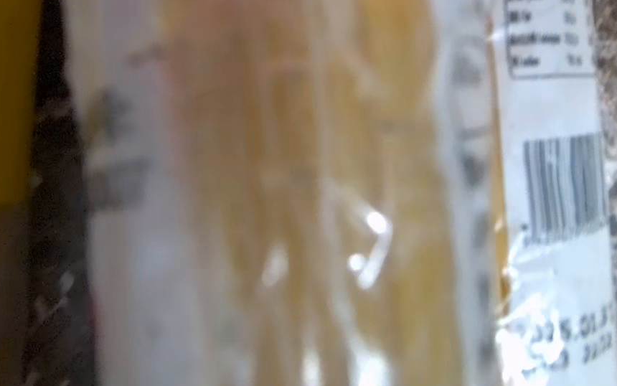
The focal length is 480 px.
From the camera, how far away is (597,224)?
0.349 feet

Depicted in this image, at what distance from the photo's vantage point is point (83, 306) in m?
0.121

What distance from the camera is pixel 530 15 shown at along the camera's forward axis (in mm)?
97

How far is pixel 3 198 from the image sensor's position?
0.313 ft

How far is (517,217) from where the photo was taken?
0.099 meters

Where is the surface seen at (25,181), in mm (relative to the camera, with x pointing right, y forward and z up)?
(-59, 103, 3)

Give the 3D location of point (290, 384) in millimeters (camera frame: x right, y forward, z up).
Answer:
(-2, 56, -20)

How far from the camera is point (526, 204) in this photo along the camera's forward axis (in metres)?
0.100

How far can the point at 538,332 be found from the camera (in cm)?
10.2

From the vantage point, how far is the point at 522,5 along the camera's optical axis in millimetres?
97

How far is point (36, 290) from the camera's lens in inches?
4.68
